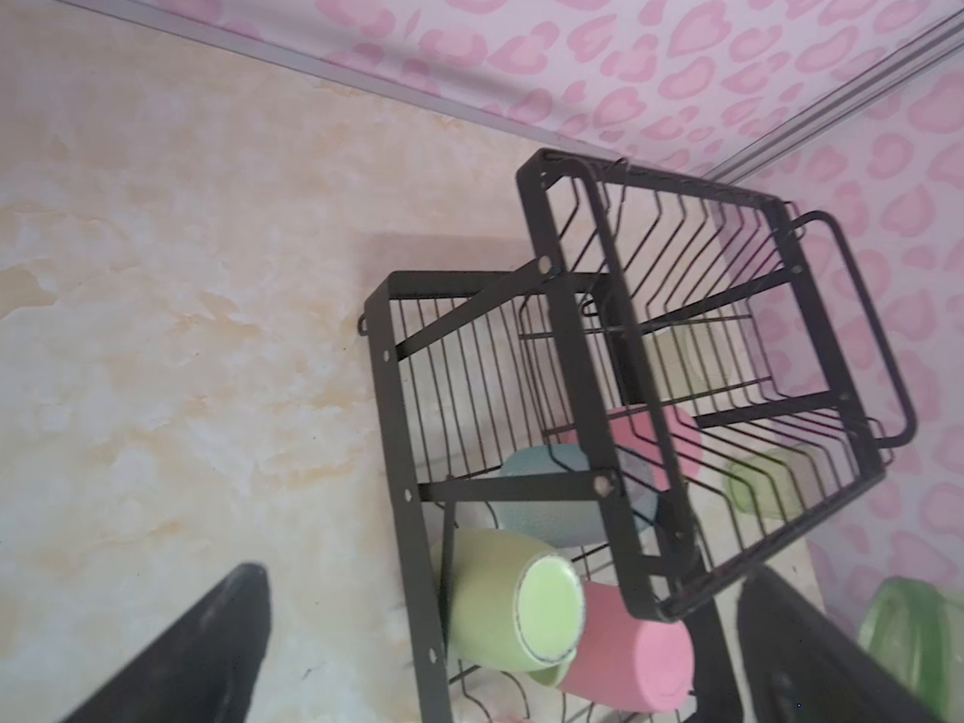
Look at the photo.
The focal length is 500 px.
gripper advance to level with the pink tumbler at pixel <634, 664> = 136 millimeters
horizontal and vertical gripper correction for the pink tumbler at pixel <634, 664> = 93 millimeters to the right, 260 millimeters down
